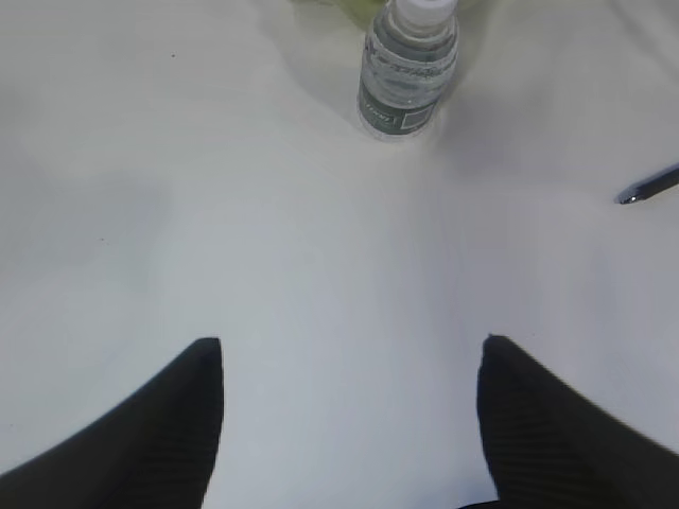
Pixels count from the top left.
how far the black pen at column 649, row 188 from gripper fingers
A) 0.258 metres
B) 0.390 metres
B) 0.390 metres
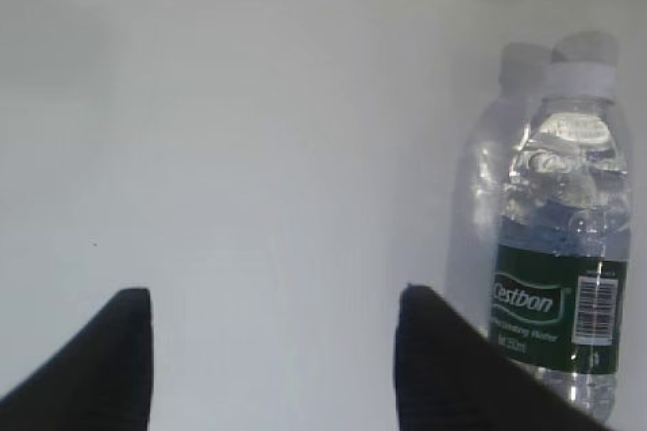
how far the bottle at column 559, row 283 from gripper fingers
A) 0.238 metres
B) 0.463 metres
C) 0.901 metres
A) 0.238 metres
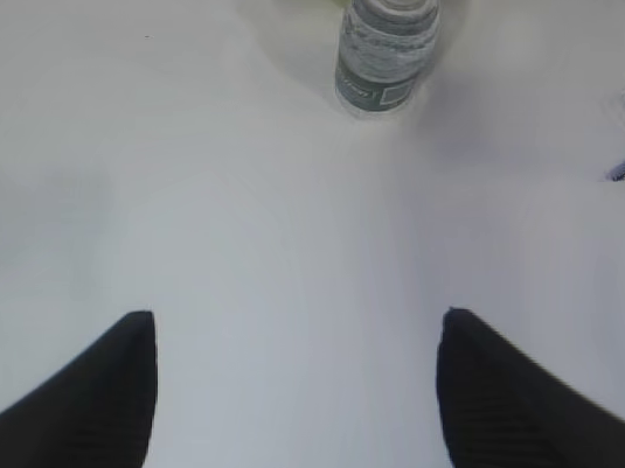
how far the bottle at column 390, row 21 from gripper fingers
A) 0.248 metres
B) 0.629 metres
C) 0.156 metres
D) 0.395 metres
A) 0.248 metres
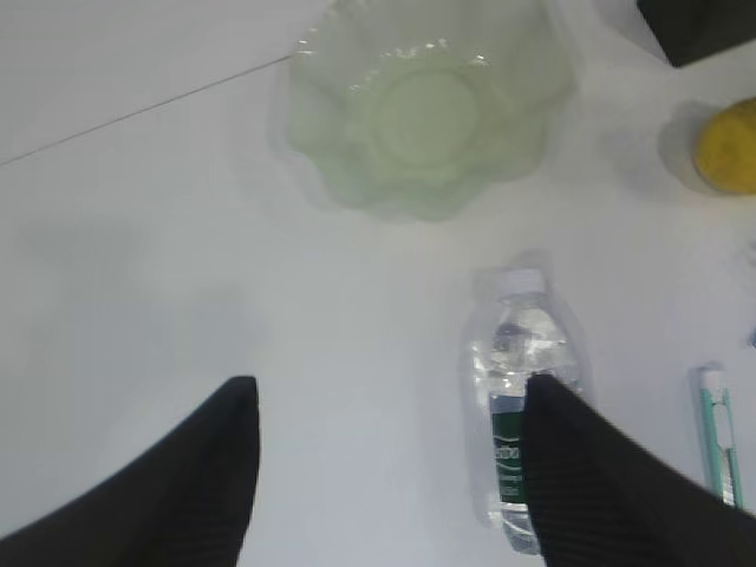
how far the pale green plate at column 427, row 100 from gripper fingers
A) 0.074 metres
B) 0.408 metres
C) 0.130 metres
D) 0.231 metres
B) 0.408 metres
